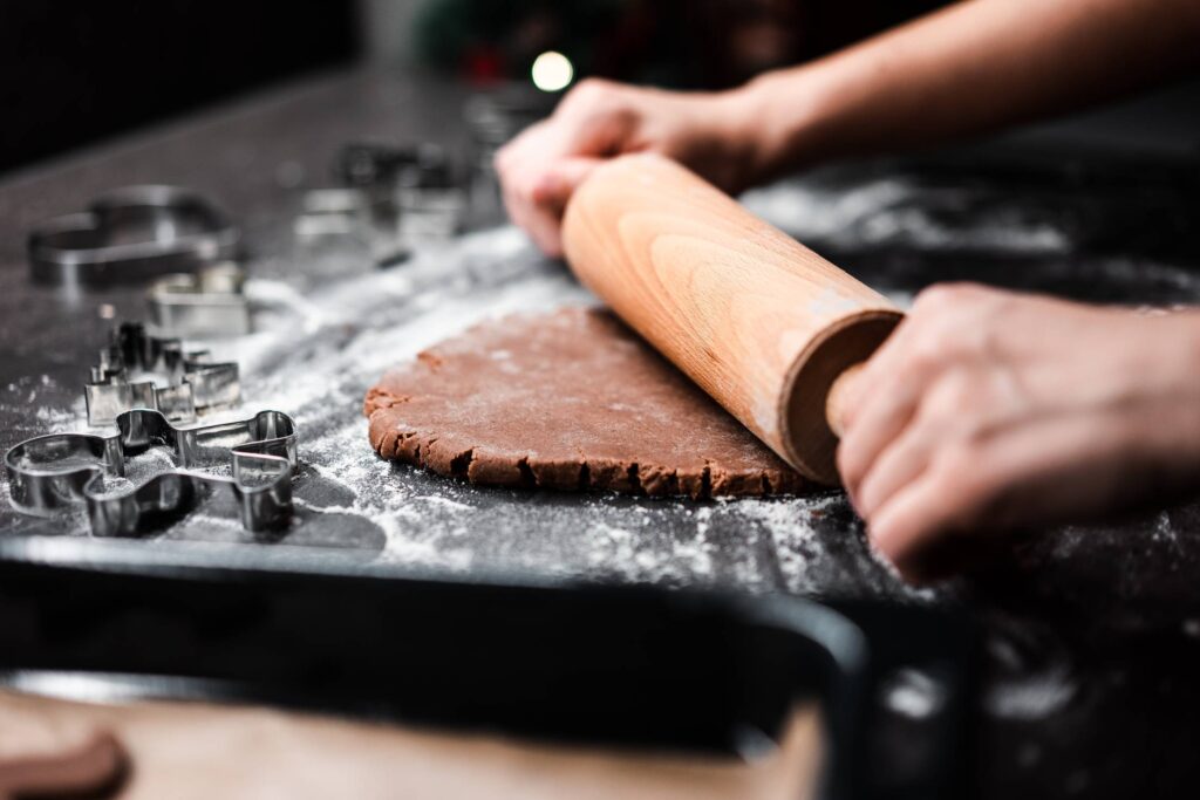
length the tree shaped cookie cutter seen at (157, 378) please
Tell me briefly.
End to end, the tree shaped cookie cutter seen at (157, 378) spans about 0.074m.
